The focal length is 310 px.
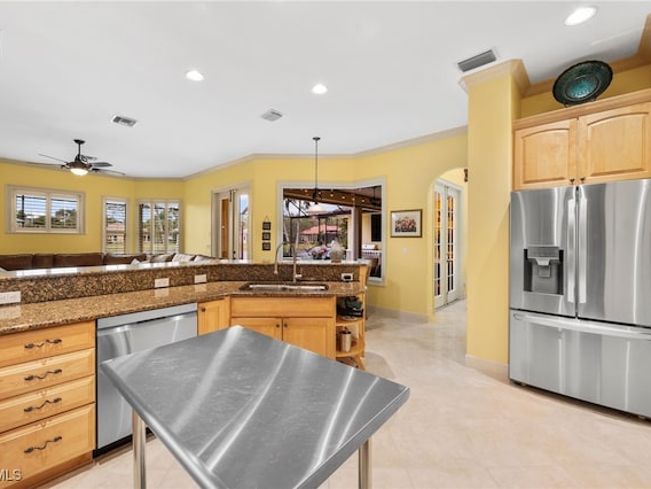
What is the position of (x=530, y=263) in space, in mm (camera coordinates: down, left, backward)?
(164, -1768, -2772)

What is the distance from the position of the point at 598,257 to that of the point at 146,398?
307 cm

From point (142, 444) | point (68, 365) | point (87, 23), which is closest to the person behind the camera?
point (142, 444)

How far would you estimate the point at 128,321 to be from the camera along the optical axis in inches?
73.5

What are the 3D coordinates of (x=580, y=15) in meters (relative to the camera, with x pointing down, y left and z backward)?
(-1.64, -1.82, -2.31)

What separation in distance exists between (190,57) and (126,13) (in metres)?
0.59

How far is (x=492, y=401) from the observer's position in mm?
2603

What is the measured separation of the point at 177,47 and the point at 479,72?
276cm

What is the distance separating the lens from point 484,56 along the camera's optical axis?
9.07ft

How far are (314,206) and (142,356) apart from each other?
4.84 m

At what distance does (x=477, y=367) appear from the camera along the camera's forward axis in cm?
318

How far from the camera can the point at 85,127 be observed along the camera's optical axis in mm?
4229

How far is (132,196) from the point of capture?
304 inches

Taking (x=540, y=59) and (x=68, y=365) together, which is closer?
(x=68, y=365)

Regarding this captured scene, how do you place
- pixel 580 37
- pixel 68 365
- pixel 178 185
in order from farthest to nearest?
1. pixel 178 185
2. pixel 580 37
3. pixel 68 365

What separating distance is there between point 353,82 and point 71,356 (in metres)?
3.21

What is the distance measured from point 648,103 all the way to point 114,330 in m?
4.01

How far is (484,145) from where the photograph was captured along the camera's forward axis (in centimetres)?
309

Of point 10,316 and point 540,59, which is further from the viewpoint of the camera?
point 540,59

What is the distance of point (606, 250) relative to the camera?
7.97ft

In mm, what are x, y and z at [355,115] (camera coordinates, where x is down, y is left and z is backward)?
(-1667, -380, -3994)

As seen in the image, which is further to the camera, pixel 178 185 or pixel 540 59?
pixel 178 185

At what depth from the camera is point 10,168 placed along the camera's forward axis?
588cm
